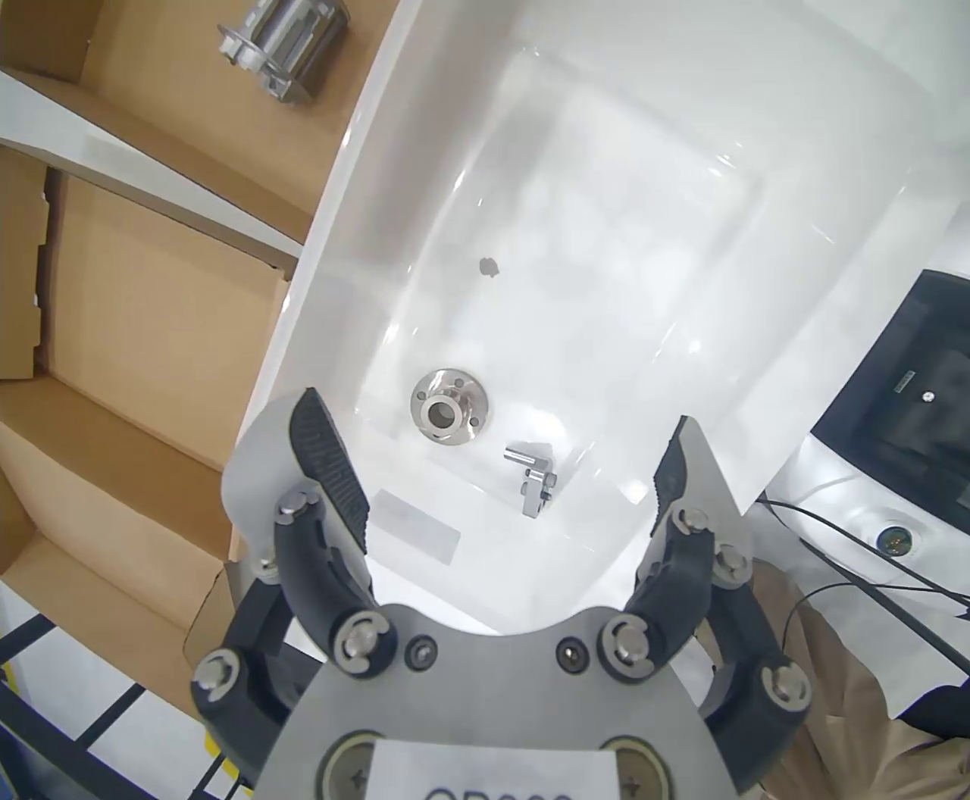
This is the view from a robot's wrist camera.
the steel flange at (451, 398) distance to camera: 251 millimeters
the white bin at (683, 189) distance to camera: 205 millimeters
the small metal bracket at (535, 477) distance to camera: 251 millimeters
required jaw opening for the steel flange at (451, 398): 58 millimeters
